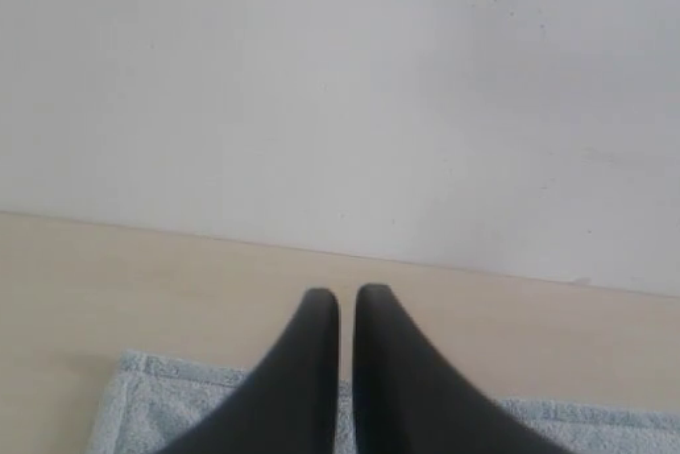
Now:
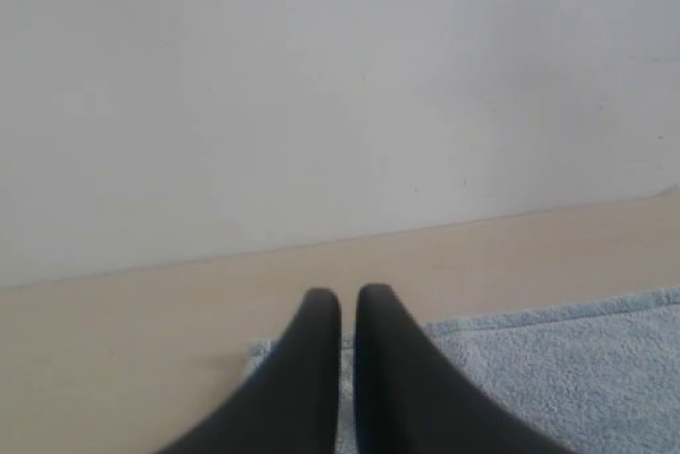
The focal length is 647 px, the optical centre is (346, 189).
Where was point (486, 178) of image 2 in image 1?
[417, 223]
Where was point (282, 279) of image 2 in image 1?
[181, 276]
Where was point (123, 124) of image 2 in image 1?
[46, 60]
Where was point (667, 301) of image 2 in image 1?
[557, 414]
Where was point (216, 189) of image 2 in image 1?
[135, 157]
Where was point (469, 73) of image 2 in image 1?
[434, 117]
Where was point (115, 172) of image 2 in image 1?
[23, 108]
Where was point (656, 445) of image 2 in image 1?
out of view
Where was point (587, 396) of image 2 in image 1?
out of view
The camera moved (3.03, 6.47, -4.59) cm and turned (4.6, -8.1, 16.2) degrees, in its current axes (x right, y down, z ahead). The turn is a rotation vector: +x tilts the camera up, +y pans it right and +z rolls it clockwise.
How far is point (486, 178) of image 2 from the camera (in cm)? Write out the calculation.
Same point in image 1: (417, 223)
Lens distortion: small
With the camera's turn undone = (417, 223) rotated by (-4.6, 8.1, -16.2) degrees = (526, 241)
Parallax in y = 241 - 178 = 63 px
Pixels from centre = 241 - 189 = 52 px
Depth = (focal length * move down - pixels from centre * move ahead) / parallax = (647 * 6.47 - 52 * (-4.59)) / 63 = (4186.09 - (-238.68)) / 63 = 4424.77 / 63 = 70.2 cm
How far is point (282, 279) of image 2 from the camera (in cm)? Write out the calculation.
Same point in image 1: (181, 276)
Lens distortion: small
With the camera's turn undone = (181, 276) rotated by (-4.6, 8.1, -16.2) degrees = (310, 356)
Parallax in y = 356 - 279 = 77 px
Pixels from centre = 356 - 189 = 167 px
Depth = (focal length * move down - pixels from centre * move ahead) / parallax = (647 * 6.47 - 167 * (-4.59)) / 77 = (4186.09 - (-766.53)) / 77 = 4952.62 / 77 = 64.3 cm
